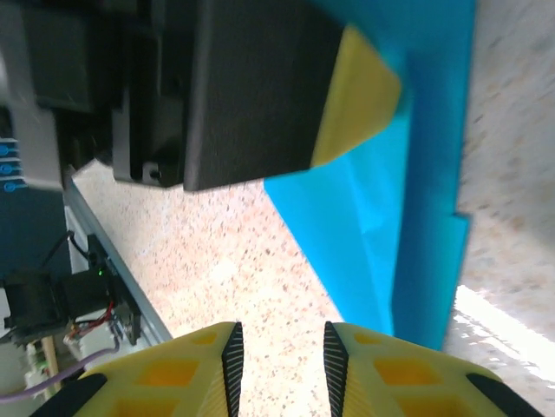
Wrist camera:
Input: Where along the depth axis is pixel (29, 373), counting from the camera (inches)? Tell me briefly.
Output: 100.3 inches from the camera.
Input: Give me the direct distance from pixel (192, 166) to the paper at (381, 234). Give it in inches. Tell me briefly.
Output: Estimated: 3.5 inches.
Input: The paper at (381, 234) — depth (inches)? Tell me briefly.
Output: Roughly 5.7 inches.
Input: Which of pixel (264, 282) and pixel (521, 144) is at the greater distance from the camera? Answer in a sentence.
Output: Pixel (264, 282) is more distant.
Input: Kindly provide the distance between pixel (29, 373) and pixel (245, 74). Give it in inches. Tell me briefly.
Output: Roughly 131.9 inches.
